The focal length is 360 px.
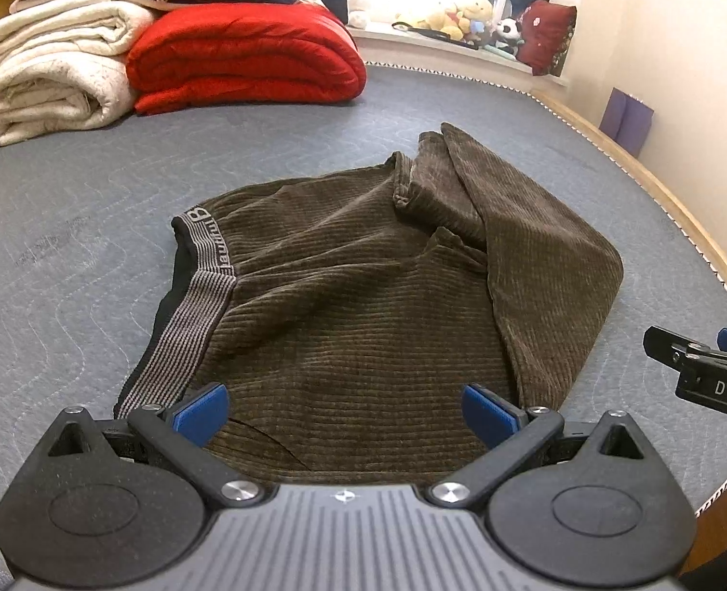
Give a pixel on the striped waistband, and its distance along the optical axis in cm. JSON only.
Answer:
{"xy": [190, 325], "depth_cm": 26.2}

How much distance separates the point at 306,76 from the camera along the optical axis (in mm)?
698

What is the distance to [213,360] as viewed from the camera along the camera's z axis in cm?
25.7

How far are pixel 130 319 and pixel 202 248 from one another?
0.105 m

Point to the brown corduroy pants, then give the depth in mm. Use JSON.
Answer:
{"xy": [358, 291], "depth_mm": 334}

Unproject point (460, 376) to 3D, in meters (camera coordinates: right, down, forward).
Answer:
(0.083, 0.069, 0.296)

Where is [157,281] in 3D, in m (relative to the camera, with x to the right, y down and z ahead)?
(-0.217, -0.016, 0.339)

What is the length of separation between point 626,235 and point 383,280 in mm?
554

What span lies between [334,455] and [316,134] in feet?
1.903

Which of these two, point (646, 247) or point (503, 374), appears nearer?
point (503, 374)

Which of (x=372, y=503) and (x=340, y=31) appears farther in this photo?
(x=340, y=31)

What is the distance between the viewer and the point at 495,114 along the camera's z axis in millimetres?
927

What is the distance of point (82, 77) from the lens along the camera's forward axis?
0.513 m

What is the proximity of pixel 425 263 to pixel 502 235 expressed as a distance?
4.24 inches

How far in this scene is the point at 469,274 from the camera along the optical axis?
0.385 m

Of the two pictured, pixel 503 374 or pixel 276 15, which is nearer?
pixel 503 374

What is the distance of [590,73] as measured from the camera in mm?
1166

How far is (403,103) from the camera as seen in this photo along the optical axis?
850mm

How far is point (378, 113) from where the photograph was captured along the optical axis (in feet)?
2.507
